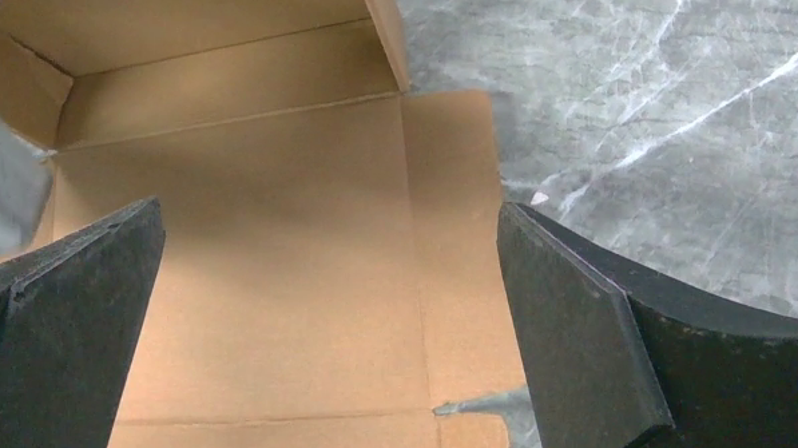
How much farther forward along the tool axis is the box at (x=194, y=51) than the fingertips (mm)?

232 mm

What's the horizontal offset of the box from the tool tip in this view (mm)?

left by 108 mm

